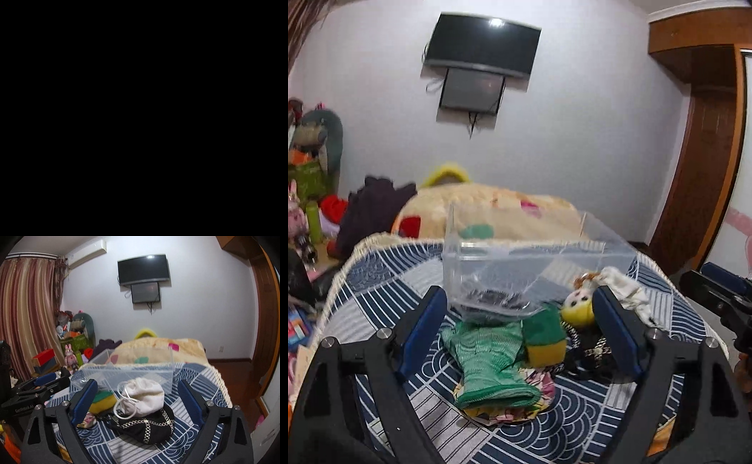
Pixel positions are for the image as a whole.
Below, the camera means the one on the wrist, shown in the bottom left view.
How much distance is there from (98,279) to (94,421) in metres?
1.93

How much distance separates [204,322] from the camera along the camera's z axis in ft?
4.39

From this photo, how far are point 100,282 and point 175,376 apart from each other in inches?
71.46

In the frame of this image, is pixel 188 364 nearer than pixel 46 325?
Yes

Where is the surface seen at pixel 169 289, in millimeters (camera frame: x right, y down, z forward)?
(465, -887, 1285)

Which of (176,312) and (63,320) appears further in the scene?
(63,320)

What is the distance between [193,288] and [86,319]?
1754mm

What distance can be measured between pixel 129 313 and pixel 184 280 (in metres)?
0.98

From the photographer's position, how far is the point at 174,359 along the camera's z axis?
64.3cm

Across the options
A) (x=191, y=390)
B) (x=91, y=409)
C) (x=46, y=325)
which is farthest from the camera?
(x=46, y=325)

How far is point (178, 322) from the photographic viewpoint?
4.753ft

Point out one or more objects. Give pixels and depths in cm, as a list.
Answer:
- white drawstring pouch (145,399): 17.8 cm

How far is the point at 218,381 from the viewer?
0.789ft

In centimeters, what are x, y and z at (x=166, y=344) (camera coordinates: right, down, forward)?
(22.9, -5.7, 80.8)

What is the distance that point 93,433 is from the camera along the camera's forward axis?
6.44 inches

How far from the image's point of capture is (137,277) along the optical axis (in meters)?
1.26

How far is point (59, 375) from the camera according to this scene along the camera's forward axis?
2.735 feet

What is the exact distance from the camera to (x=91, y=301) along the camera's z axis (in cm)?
160.6
